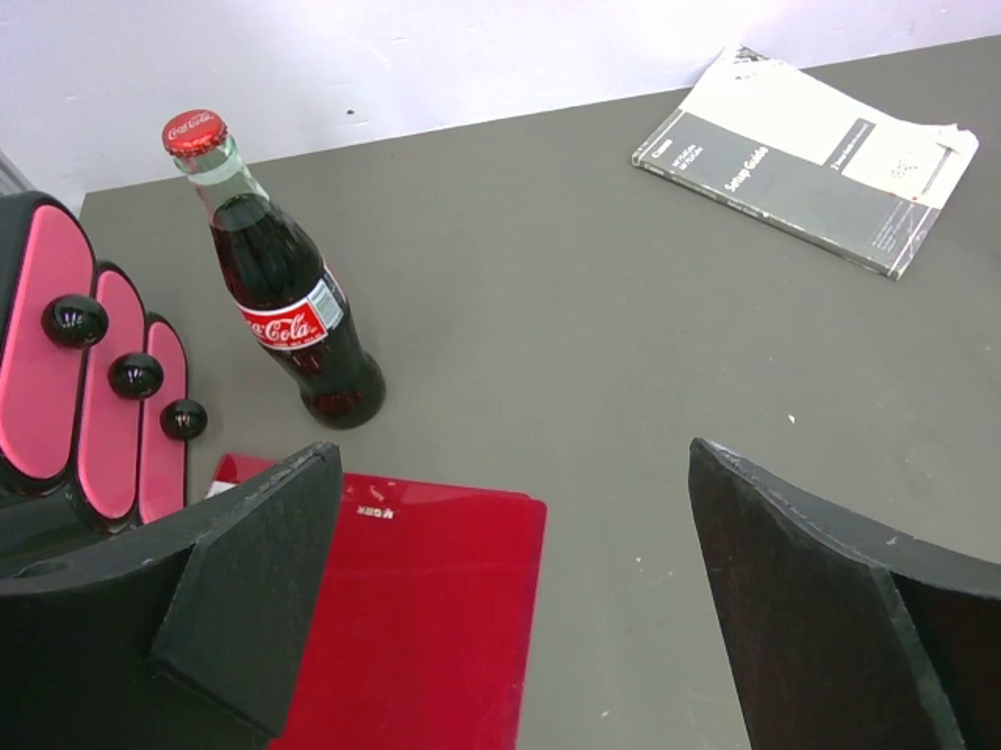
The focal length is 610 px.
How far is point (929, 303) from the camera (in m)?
0.484
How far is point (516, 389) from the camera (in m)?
0.468
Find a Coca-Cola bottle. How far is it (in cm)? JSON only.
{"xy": [293, 305], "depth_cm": 34.1}
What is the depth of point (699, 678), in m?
0.356
